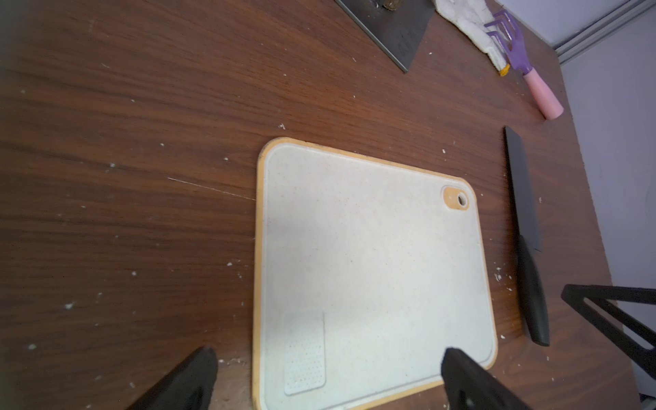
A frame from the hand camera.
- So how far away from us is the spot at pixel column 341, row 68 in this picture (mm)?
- 231 mm
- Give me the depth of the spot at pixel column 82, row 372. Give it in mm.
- 116 mm
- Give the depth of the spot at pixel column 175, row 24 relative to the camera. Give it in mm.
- 169 mm
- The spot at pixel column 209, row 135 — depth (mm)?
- 164 mm
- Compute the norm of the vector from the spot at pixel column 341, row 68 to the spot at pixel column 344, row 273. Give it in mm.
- 189 mm
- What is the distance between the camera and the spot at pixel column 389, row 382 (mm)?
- 187 mm
